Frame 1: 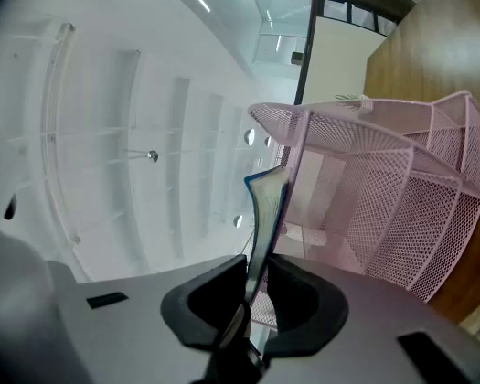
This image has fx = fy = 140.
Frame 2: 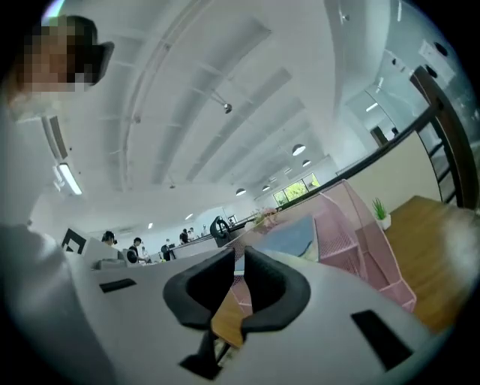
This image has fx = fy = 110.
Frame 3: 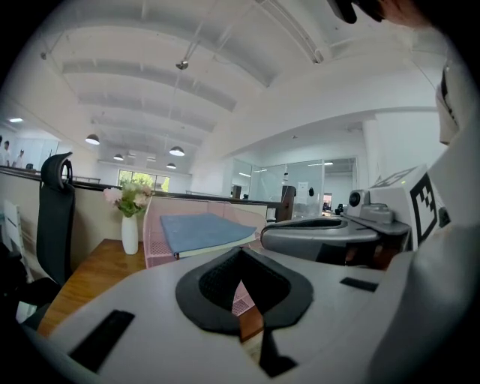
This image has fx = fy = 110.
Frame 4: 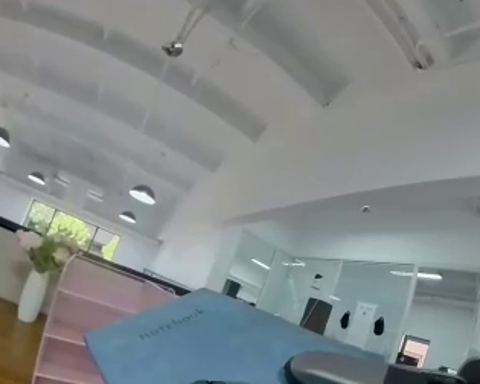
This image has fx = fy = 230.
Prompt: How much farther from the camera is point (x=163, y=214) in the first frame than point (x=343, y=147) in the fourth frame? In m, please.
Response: 1.09 meters

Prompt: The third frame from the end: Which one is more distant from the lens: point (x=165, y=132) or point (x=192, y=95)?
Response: Point (x=165, y=132)

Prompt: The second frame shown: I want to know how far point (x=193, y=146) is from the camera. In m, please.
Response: 3.13 meters

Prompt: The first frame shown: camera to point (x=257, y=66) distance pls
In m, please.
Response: 2.41 meters

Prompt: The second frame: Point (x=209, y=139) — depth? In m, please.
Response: 3.16 meters

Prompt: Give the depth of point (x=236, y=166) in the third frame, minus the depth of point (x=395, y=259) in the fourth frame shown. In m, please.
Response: 1.18 meters

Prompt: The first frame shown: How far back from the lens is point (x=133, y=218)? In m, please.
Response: 2.46 meters

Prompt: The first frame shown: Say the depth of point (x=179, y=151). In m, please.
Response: 3.16 meters

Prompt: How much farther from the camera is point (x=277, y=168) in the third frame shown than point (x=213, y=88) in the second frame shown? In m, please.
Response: 2.04 meters

